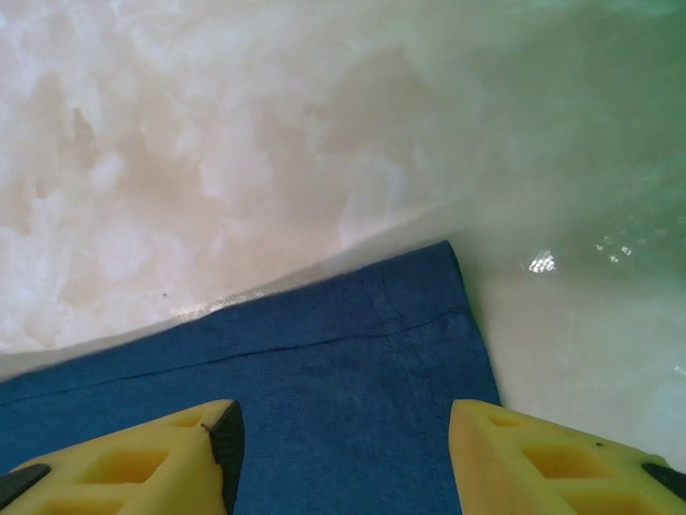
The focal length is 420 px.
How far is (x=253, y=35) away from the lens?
0.444 feet

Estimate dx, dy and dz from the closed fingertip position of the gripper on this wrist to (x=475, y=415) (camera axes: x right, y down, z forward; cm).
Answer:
(2.5, -0.6, -1.3)

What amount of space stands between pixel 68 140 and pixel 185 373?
0.334 feet

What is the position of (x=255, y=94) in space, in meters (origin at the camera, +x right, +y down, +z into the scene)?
(-0.029, -0.055, 0.138)

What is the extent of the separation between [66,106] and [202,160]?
6.4cm

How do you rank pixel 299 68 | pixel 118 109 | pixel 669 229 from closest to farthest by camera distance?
pixel 669 229 < pixel 299 68 < pixel 118 109

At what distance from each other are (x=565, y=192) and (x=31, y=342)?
0.216 meters

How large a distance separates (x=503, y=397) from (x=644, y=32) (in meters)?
0.105

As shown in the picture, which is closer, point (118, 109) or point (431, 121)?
point (431, 121)

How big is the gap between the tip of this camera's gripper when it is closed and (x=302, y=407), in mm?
55

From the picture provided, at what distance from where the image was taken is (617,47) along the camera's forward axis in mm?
107

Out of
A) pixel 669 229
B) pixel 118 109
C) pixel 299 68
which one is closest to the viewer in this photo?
pixel 669 229

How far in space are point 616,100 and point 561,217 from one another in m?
0.033

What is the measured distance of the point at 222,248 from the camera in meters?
0.149

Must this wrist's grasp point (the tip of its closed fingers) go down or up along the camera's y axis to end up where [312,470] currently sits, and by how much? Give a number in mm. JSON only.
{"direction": "down", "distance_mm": 38}

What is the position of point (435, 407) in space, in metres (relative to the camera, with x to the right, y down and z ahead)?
(0.029, 0.045, 0.131)

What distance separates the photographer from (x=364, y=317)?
13.3 cm

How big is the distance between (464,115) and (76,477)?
0.120 m

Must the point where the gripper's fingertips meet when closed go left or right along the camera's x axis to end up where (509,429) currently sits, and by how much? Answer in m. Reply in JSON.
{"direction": "right", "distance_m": 0.029}

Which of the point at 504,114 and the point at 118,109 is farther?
the point at 118,109

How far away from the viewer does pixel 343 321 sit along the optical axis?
5.35 inches

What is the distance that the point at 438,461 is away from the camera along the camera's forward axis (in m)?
0.134

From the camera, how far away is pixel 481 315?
126 mm

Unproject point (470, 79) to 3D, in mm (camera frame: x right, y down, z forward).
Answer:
(36, -51, 118)

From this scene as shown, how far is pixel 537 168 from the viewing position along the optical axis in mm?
116

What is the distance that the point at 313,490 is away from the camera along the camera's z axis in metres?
0.148
